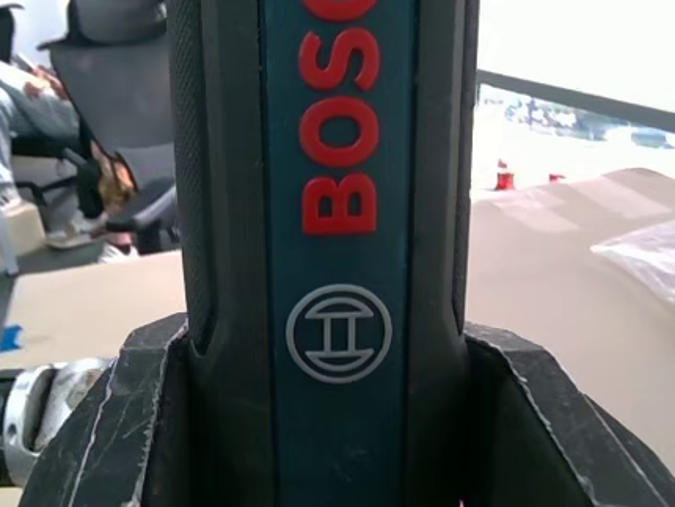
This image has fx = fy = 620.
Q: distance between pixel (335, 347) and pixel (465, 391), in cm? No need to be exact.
Approximately 2 centimeters.
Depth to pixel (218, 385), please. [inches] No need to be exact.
Somewhere near 3 inches.
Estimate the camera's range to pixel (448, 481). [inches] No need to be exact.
About 3 inches.
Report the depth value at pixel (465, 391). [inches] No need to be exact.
3 inches or so.
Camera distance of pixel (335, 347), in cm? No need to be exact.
That's 7 centimeters.
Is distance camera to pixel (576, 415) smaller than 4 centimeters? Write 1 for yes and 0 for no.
0
